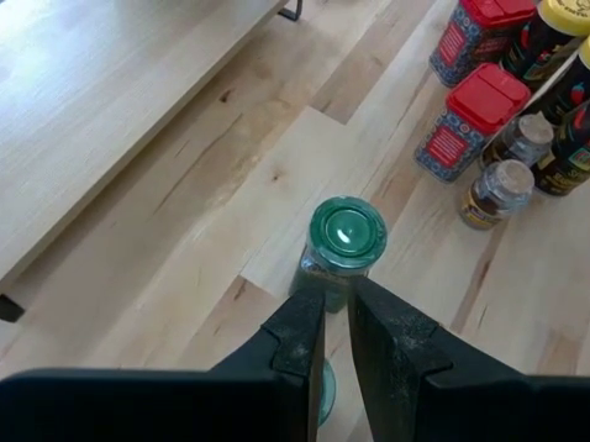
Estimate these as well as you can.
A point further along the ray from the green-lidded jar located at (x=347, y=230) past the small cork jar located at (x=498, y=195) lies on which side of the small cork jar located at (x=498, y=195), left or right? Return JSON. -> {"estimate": "right"}
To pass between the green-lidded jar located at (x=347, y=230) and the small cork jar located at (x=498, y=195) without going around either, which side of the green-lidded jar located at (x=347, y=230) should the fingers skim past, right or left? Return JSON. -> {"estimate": "right"}
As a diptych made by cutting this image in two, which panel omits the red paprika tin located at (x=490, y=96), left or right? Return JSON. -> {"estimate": "left"}
